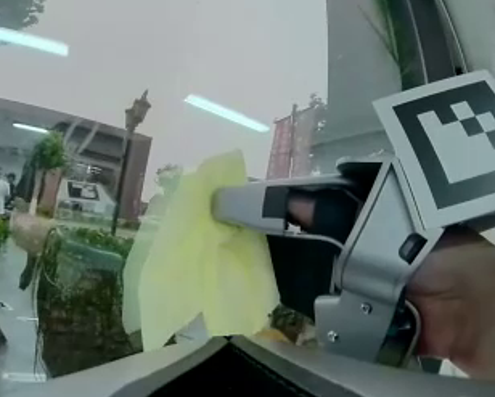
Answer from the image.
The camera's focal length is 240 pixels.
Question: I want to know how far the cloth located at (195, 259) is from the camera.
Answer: The estimated depth of the cloth located at (195, 259) from the camera is 17.6 centimetres.

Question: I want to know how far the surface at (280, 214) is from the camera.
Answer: The estimated depth of the surface at (280, 214) from the camera is 14.4 centimetres.

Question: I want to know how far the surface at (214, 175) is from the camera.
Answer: The estimated depth of the surface at (214, 175) from the camera is 18.9 centimetres.

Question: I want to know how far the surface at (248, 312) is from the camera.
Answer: The estimated depth of the surface at (248, 312) from the camera is 17.6 centimetres.

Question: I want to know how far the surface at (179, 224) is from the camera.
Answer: The estimated depth of the surface at (179, 224) from the camera is 17.4 centimetres.

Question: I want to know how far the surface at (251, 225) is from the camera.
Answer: The estimated depth of the surface at (251, 225) from the camera is 15.7 centimetres.

